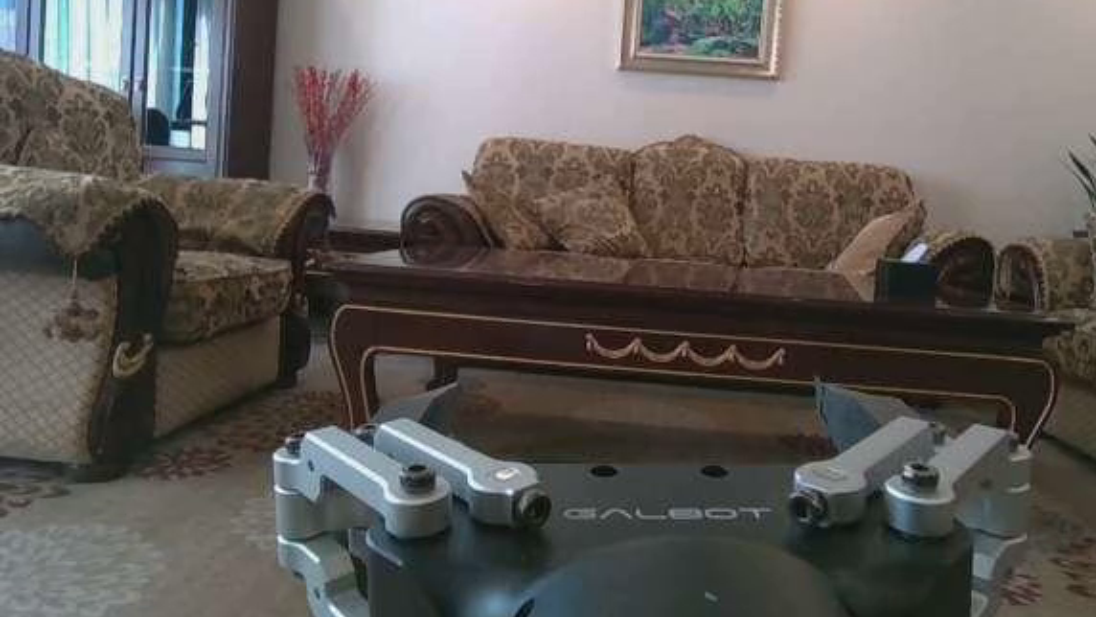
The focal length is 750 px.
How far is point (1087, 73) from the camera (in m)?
3.610
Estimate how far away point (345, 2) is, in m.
3.841
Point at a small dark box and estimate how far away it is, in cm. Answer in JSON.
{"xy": [907, 282], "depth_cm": 185.1}
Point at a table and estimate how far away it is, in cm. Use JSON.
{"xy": [673, 319], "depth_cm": 171.2}
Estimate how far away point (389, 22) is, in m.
3.832
